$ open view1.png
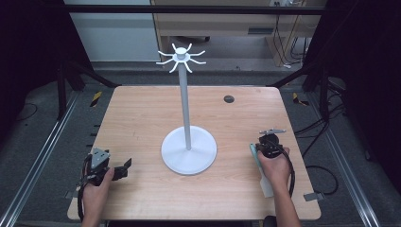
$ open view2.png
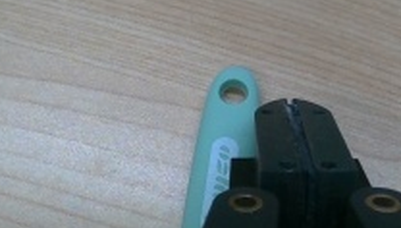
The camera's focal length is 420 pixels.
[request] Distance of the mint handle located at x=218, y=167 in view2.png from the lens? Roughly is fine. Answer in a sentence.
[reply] The camera depth at the mint handle located at x=218, y=167 in view2.png is 9cm.
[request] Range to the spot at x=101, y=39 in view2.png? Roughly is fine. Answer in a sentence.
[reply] The distance between the lens and the spot at x=101, y=39 in view2.png is 14cm.
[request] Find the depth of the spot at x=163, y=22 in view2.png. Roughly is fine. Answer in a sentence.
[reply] The spot at x=163, y=22 in view2.png appears at a camera distance of 14cm.
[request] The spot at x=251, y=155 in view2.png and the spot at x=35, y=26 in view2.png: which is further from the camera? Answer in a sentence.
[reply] Of the spot at x=251, y=155 in view2.png and the spot at x=35, y=26 in view2.png, the one farther from the camera is the spot at x=35, y=26 in view2.png.
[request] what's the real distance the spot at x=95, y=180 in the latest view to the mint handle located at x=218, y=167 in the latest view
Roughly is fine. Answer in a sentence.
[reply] The spot at x=95, y=180 in the latest view and the mint handle located at x=218, y=167 in the latest view sit about 4cm from each other.
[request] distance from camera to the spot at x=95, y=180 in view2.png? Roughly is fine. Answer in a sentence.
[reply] From the look of it, the spot at x=95, y=180 in view2.png is 12cm from the camera.
